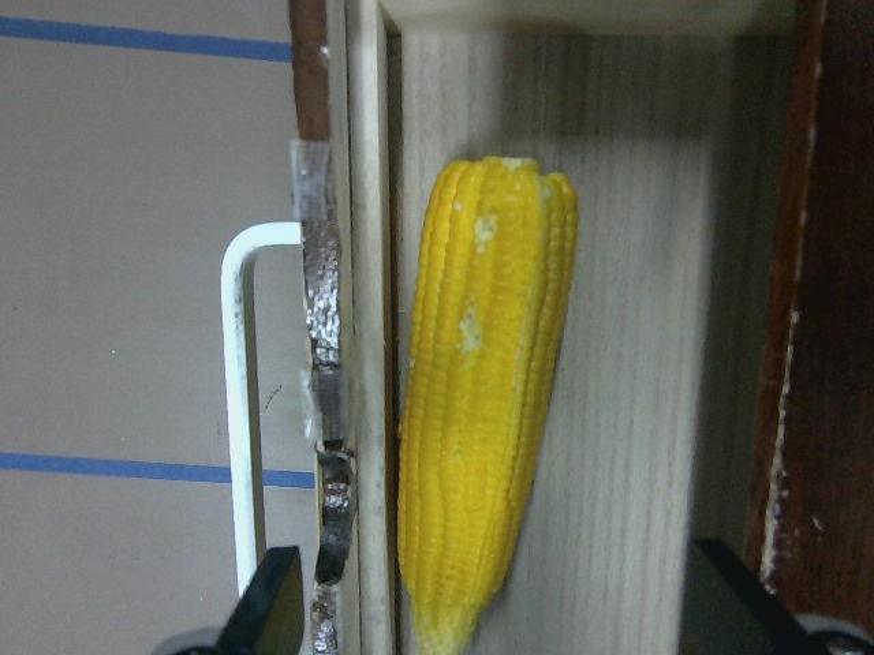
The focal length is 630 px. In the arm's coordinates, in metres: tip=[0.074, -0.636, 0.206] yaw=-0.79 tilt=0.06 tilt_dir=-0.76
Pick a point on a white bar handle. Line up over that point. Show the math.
White bar handle: at (238, 265)
Spot straight below the gripper: (469, 484)
Offset right in the image ≈ -0.074 m
Offset up in the image ≈ 0.075 m
Image right, in the arm's axes = (cos(yaw), sin(yaw)) = (cos(-0.79), sin(-0.79)) = (0.704, -0.710)
Image up, in the arm's axes = (-sin(yaw), cos(yaw)) = (0.710, 0.704)
Move = offset right × image right + offset up × image up = -0.074 × (0.704, -0.710) + 0.075 × (0.710, 0.704) = (0.001, 0.105) m
Goal = tip + move = (0.074, -0.636) + (0.001, 0.105) = (0.075, -0.531) m
Length of the move = √(0.001² + 0.105²) = 0.105 m
Already lined up (within 0.02 m)? 0.105 ≥ 0.02, so no
